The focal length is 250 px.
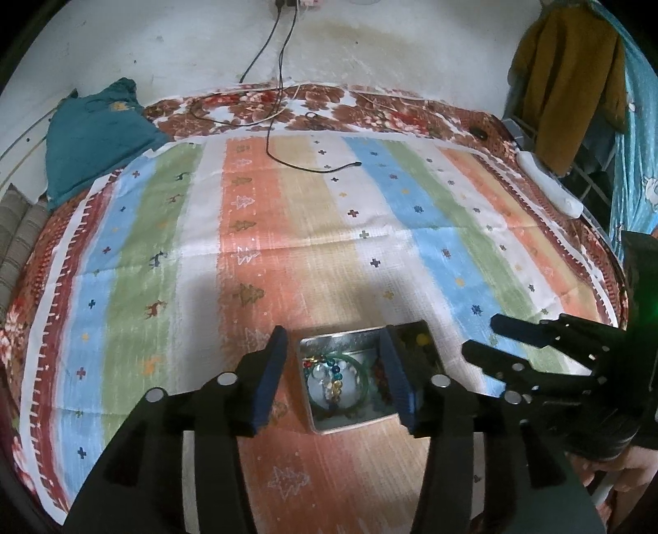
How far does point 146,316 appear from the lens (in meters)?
0.268

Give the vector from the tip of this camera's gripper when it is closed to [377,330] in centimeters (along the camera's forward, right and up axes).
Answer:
(12.4, 4.6, -2.7)

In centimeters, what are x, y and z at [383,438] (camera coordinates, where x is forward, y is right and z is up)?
(23.0, 5.6, -18.5)

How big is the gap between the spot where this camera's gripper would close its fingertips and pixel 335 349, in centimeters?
14.9

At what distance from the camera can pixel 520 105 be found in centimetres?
84.5

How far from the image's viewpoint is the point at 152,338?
25.4 centimetres

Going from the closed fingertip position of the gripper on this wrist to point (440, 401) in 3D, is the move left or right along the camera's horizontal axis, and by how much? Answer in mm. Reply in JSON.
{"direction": "right", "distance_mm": 34}

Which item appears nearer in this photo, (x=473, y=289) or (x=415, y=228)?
(x=473, y=289)

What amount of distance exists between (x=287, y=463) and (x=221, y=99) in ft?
3.315

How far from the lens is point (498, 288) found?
397 millimetres

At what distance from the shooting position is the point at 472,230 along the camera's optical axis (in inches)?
19.00

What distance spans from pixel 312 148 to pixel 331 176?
12.8 centimetres

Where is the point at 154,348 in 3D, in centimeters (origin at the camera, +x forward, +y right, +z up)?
(24.7, -22.3, -9.6)

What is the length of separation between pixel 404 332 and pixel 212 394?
0.754 feet

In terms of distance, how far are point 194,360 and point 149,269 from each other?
0.169 metres

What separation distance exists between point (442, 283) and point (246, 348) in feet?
1.000

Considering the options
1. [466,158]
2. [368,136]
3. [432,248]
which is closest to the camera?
[432,248]

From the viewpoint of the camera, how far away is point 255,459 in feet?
0.637

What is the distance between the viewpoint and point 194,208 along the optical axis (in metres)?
0.398

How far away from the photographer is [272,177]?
1.583ft

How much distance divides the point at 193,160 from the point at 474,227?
0.662m

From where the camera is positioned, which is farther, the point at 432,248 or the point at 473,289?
the point at 432,248

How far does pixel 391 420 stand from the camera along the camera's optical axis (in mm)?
245

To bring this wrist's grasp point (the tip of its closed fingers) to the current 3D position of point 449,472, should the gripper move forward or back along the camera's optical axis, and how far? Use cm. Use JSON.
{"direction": "back", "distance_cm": 9.1}

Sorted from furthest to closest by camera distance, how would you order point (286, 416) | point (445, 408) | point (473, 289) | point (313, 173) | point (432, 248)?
1. point (313, 173)
2. point (432, 248)
3. point (473, 289)
4. point (286, 416)
5. point (445, 408)

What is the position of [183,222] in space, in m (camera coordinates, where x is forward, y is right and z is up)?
(0.372, -0.257, 0.083)

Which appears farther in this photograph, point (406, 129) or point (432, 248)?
point (406, 129)
